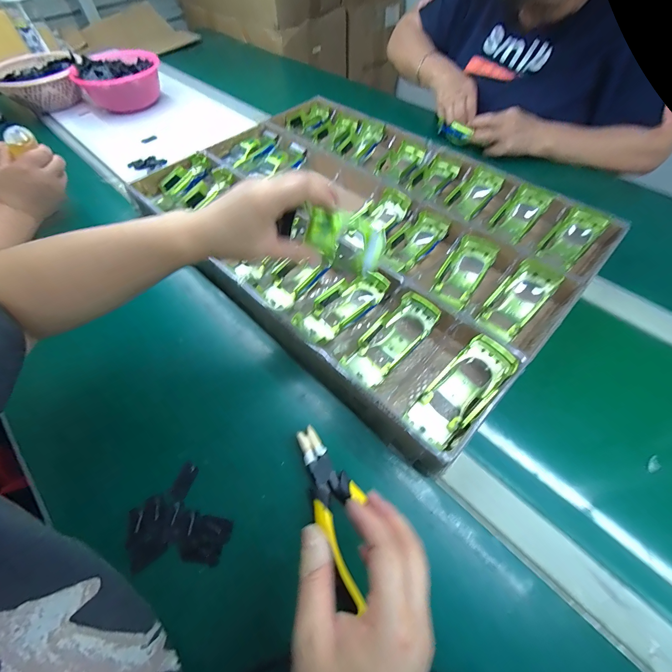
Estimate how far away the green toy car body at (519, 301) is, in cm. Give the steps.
Edge pixels: (547, 266), (489, 331)
Physical span ≈ 11.3 cm
Span in the image = √((547 − 489)² + (331 − 266)²) = 87 px
Focal length ≈ 310 px
Depth = focal length × physical span ÷ span in the image = 310 × 11.3 ÷ 87 = 40.3 cm
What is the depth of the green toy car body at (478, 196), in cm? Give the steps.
Edge pixels: (495, 171), (455, 212)
Physical span ≈ 9.5 cm
Span in the image = √((495 − 455)² + (212 − 171)²) = 57 px
Depth = focal length × physical span ÷ span in the image = 310 × 9.5 ÷ 57 = 51.7 cm
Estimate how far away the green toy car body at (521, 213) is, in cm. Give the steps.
Edge pixels: (541, 188), (499, 236)
Physical span ≈ 9.8 cm
Span in the image = √((541 − 499)² + (236 − 188)²) = 64 px
Depth = focal length × physical span ÷ span in the image = 310 × 9.8 ÷ 64 = 47.5 cm
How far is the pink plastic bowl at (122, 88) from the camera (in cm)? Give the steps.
Edge pixels: (70, 77), (159, 77)
Physical span ≈ 22.2 cm
Span in the image = 159 − 70 = 89 px
Depth = focal length × physical span ÷ span in the image = 310 × 22.2 ÷ 89 = 77.3 cm
